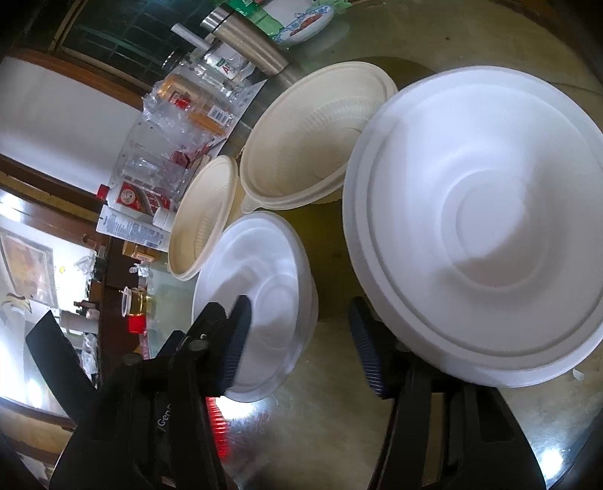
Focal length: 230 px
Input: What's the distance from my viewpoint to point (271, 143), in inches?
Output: It's 8.1in away.
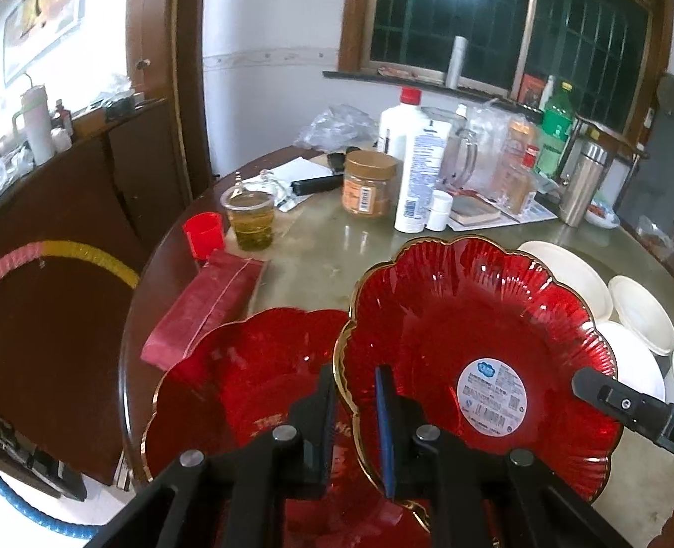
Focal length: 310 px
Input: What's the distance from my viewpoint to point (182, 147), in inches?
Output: It's 51.7in away.
